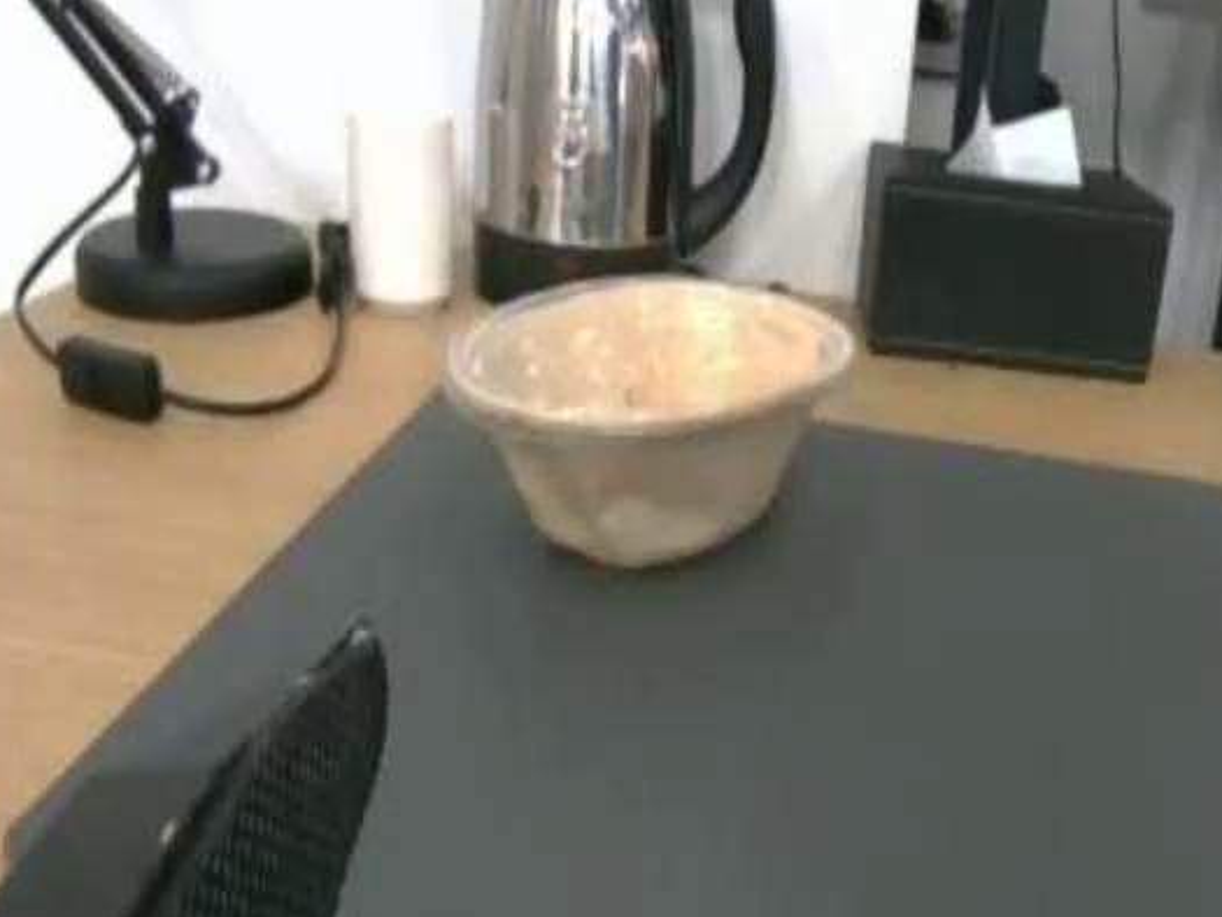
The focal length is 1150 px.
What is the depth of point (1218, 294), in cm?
279.0
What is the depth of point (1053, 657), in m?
0.474
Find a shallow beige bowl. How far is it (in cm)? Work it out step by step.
Pixel: (673, 445)
Edge pixels: (491, 314), (780, 479)
Size in the image = sqrt((780 - 491)^2 + (479 - 314)^2) = 333 px
Actual size: about 14.5 cm
Distance = focal length * actual size / size in the image = 1150 * 14.5 / 333 = 50.1 cm
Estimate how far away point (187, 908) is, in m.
0.083
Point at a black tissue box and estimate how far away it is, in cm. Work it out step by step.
Pixel: (983, 271)
Edge pixels: (861, 245), (1162, 277)
Size in the image = sqrt((1162 - 861)^2 + (277 - 245)^2) = 303 px
Actual size: about 20.6 cm
Distance = focal length * actual size / size in the image = 1150 * 20.6 / 303 = 78.2 cm
